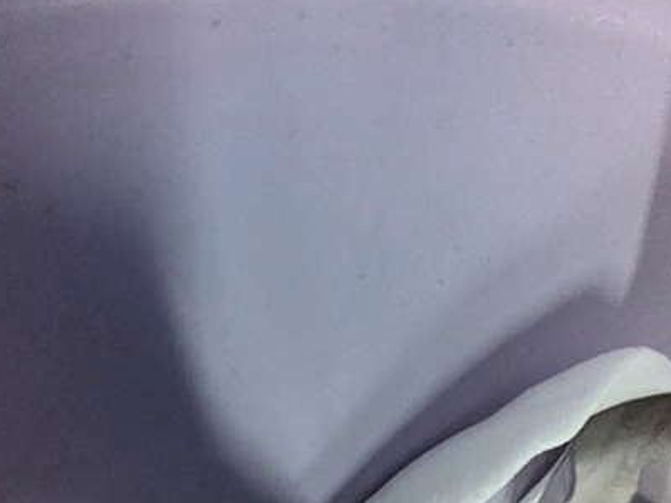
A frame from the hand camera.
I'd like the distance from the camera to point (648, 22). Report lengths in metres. 0.084 m
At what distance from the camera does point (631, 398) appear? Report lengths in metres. 0.108 m
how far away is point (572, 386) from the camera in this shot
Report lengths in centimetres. 10.0 cm
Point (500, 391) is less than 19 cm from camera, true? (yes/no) yes
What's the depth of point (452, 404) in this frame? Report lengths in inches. 3.6 in
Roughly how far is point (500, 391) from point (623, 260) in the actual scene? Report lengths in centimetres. 3.9 cm
